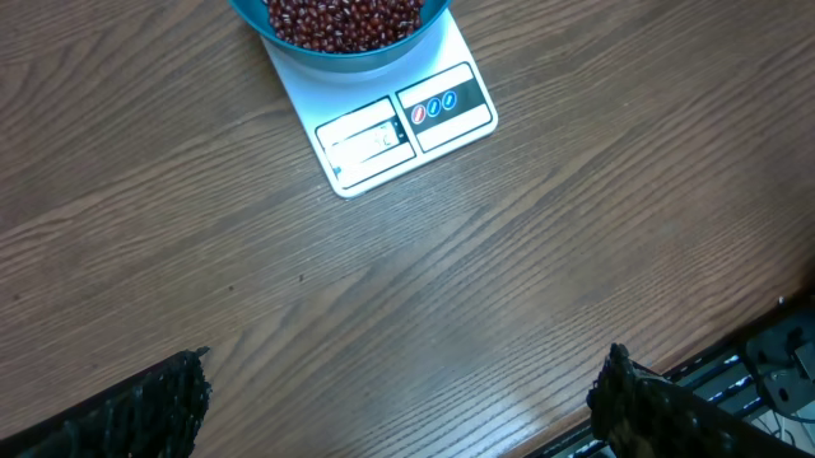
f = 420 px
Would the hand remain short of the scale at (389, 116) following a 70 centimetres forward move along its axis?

no

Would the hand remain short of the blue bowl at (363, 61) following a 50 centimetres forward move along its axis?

no

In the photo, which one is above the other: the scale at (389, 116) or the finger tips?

the scale at (389, 116)

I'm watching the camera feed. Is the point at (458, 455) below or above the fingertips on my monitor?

below

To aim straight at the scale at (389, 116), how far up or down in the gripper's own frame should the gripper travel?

0.7 centimetres up

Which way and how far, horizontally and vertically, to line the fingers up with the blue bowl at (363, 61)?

3.1 centimetres left, 5.2 centimetres up

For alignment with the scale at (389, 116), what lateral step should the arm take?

1.6 centimetres left

